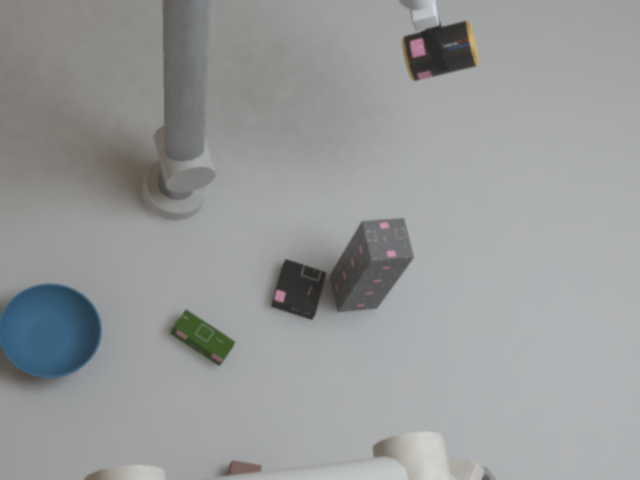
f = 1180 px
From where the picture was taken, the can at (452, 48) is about 6.1 ft away.
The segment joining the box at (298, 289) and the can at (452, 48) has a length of 1.6 ft.
